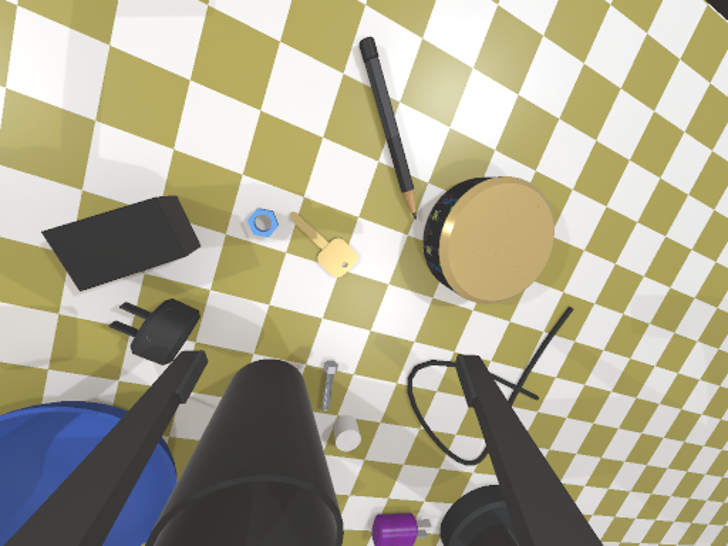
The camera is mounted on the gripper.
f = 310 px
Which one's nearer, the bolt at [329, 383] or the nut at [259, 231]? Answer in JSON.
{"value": "nut"}

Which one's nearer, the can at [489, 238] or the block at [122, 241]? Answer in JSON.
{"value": "block"}

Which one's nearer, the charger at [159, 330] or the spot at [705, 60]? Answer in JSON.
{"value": "charger at [159, 330]"}

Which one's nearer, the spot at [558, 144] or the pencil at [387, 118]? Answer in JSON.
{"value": "pencil at [387, 118]"}

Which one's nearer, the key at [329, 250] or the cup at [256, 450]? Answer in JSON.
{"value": "cup"}

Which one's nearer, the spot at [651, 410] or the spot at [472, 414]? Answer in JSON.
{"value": "spot at [472, 414]"}

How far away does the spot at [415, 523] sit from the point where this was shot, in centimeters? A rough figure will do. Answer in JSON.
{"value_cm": 28}

